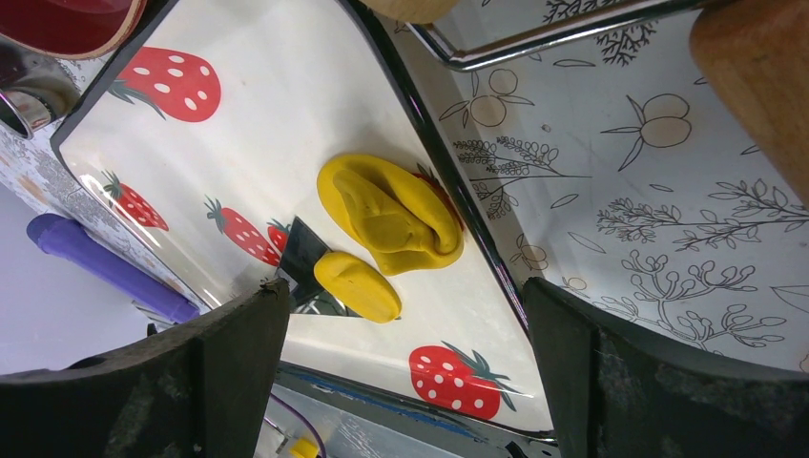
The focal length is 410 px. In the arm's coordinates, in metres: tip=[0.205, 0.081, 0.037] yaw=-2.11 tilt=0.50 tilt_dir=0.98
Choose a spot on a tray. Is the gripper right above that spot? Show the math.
Tray: at (321, 100)
Where the gripper would land: (421, 260)
Error right in the picture ≈ -0.051 m
Error up in the picture ≈ 0.043 m
Picture right, in the arm's axes = (cos(yaw), sin(yaw)) = (cos(-2.11), sin(-2.11)) = (-0.513, -0.858)
Picture up, in the arm's axes = (-sin(yaw), cos(yaw)) = (0.858, -0.513)
Move = error right * picture right + error up * picture up = -0.051 * (-0.513, -0.858) + 0.043 * (0.858, -0.513) = (0.063, 0.022) m
Goal = tip + move = (0.205, 0.081) + (0.063, 0.022) = (0.268, 0.103) m
Distance to move = sqrt(0.063^2 + 0.022^2) = 0.067 m
Lined up (within 0.02 m)? 0.067 >= 0.02, so no
